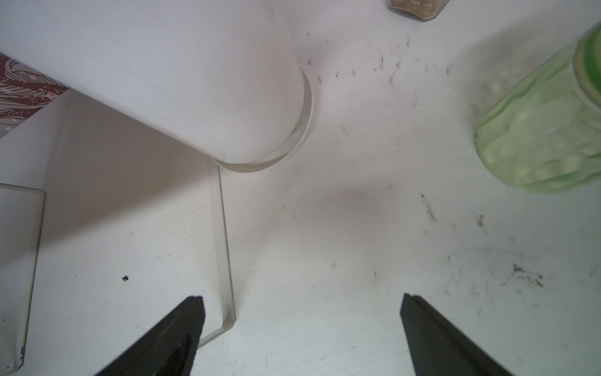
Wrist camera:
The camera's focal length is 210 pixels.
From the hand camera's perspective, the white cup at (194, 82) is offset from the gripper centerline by 0.08 m up.
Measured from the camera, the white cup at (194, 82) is 0.09 m away.
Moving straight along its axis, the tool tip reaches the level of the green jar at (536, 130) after 0.05 m.
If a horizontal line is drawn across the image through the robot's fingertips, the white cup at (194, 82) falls above it.
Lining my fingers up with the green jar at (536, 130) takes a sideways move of 0.13 m to the right.
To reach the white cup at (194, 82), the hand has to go left.
